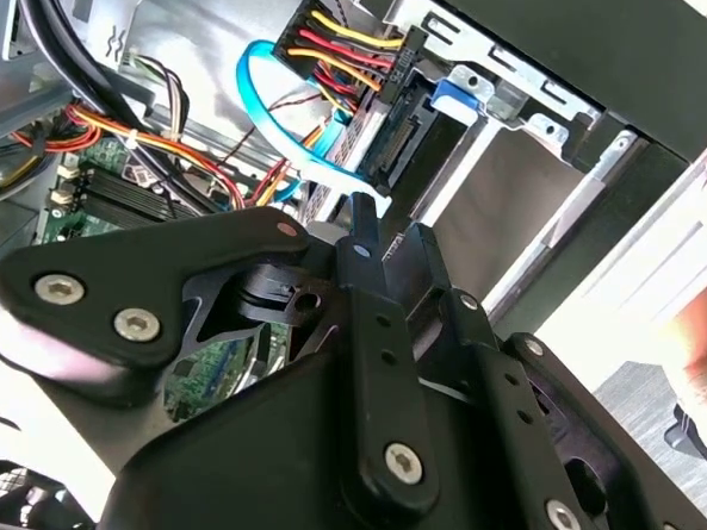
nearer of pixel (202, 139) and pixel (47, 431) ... Pixel (47, 431)
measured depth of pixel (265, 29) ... 0.29 m
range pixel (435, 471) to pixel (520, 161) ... 0.23 m
